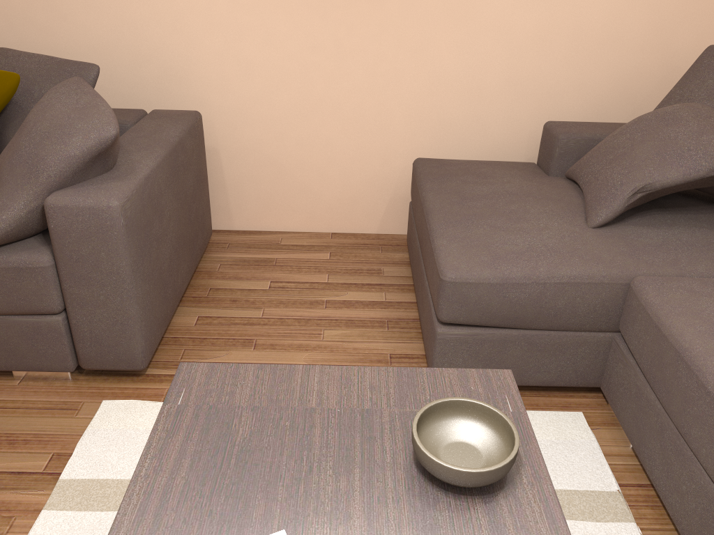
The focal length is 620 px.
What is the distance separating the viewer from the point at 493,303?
216 centimetres

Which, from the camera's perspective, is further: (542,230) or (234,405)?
(542,230)

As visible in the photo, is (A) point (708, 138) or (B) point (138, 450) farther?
(A) point (708, 138)

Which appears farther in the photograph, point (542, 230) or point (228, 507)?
point (542, 230)

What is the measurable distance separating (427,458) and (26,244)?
5.54ft

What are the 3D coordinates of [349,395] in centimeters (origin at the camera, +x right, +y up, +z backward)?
(-2, -31, -149)

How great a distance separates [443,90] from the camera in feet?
10.8

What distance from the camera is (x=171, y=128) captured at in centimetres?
279

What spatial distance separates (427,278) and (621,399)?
2.72 ft

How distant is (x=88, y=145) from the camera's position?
205cm

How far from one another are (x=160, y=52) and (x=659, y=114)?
239cm

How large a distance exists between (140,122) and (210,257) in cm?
80

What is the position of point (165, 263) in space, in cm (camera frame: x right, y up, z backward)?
(-79, 2, -254)

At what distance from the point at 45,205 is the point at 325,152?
169cm

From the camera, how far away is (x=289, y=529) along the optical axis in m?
1.15

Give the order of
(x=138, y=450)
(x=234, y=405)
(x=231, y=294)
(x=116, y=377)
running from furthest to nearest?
(x=231, y=294) > (x=116, y=377) > (x=138, y=450) > (x=234, y=405)

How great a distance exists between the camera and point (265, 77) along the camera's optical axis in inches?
128

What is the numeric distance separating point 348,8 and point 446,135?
2.76 ft

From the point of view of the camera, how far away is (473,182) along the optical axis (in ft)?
9.17

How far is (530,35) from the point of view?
3148 millimetres

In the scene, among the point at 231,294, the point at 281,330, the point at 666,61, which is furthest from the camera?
the point at 666,61

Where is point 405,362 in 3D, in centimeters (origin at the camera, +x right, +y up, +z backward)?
(20, -39, -255)

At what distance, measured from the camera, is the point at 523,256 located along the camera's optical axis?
220 centimetres
